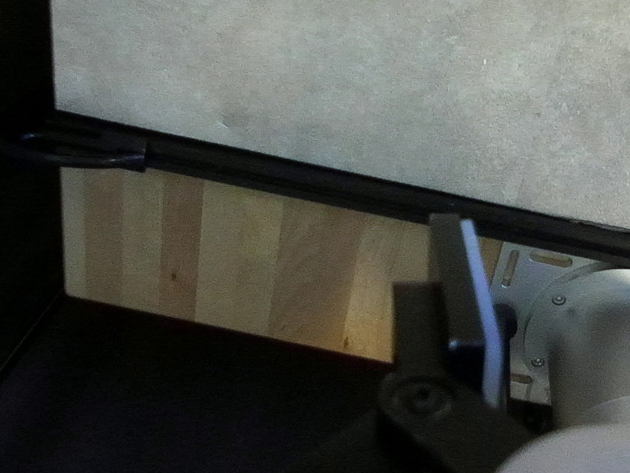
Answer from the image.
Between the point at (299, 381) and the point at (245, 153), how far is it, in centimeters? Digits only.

47.4

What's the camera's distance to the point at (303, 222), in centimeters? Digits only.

55.8

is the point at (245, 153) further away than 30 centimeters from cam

Yes

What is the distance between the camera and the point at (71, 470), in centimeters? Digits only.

84.6

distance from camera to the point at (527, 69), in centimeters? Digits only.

46.5

